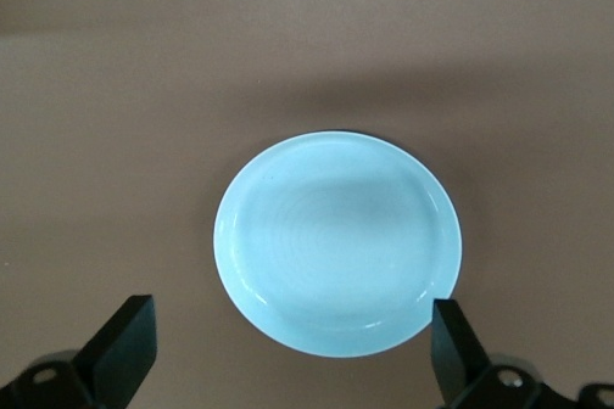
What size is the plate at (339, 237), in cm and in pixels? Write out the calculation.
Physical size ≈ 18.8 cm
Opposite edges: (215, 244), (461, 244)
Size in pixels = 461 − 215 = 246 px
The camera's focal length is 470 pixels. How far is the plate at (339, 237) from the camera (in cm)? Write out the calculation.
Distance from the camera = focal length × physical size ÷ size in pixels = 470 × 18.8 ÷ 246 = 35.9 cm
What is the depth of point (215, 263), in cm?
38.1
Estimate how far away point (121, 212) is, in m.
0.377
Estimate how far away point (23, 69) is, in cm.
35.6
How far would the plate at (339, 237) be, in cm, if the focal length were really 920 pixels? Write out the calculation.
Distance from the camera = focal length × physical size ÷ size in pixels = 920 × 18.8 ÷ 246 = 70.3 cm
